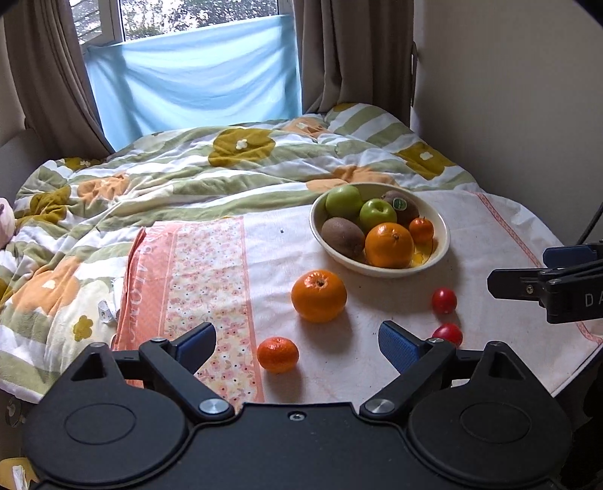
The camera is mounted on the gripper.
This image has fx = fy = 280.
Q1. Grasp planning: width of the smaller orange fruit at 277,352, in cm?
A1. ~4 cm

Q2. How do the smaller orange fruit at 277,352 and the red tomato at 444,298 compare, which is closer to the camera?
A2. The smaller orange fruit

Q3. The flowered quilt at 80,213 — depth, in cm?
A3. ~79 cm

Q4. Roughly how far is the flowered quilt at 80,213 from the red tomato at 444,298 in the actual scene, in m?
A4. ~1.11 m

